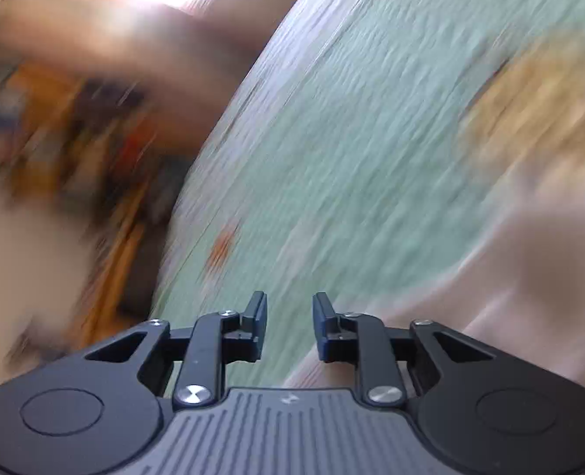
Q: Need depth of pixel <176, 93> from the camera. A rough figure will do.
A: 1.9 metres.
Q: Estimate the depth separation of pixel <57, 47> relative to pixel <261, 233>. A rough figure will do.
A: 1.2 metres.
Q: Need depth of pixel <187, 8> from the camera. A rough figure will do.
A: 1.6 metres.
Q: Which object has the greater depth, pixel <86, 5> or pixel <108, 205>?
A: Pixel <108, 205>.
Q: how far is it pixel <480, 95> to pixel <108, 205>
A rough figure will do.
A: 2.5 metres.
